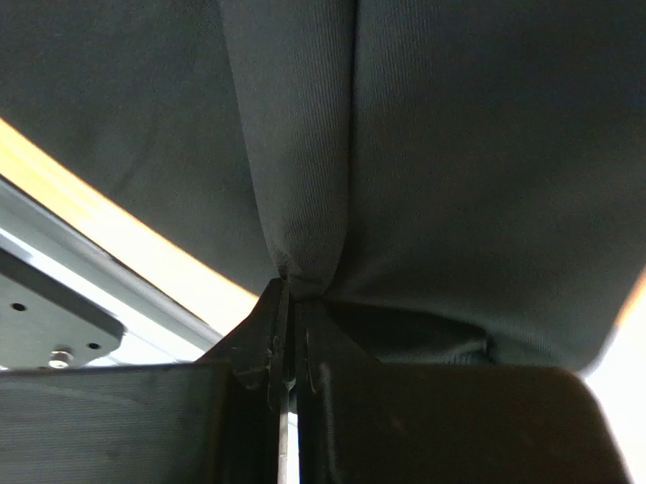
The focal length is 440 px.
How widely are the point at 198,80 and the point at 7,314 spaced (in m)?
0.156

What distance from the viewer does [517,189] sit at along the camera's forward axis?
15.8 cm

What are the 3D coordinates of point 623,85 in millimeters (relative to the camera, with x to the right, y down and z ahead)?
(91, -47, 136)

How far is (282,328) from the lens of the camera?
100 millimetres

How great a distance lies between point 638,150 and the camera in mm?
150

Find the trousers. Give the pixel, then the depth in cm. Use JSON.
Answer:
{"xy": [437, 152], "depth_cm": 14.5}

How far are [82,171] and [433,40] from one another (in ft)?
0.399

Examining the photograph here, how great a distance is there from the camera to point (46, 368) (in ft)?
0.721

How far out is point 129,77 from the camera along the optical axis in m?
0.125

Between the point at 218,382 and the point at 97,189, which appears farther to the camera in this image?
the point at 97,189

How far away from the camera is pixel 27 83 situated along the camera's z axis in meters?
0.123

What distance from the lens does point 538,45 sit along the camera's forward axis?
0.127 meters

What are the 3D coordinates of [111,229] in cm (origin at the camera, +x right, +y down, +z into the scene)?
(-8.4, -0.5, 16.7)

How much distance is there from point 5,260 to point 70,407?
183 millimetres

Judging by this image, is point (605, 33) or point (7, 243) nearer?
point (605, 33)

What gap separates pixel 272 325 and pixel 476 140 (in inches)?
3.66

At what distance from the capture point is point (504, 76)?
0.436 ft

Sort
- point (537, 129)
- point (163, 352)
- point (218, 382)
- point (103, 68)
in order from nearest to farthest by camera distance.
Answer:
1. point (218, 382)
2. point (103, 68)
3. point (537, 129)
4. point (163, 352)
